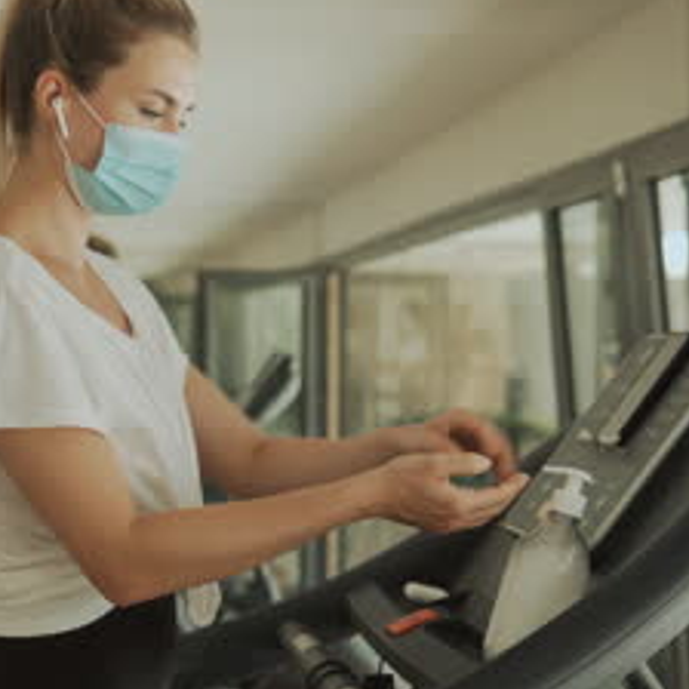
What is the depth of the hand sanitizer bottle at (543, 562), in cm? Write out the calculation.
Edges: (557, 465), (497, 656)
Actual size ≈ 17.0 cm
Size in the image = √((557 - 497)² + (656 - 465)²) = 200 px
Focal length ≈ 1290 px
Distance from the camera = focal length × actual size / size in the image = 1290 × 17.0 / 200 = 109.7 cm
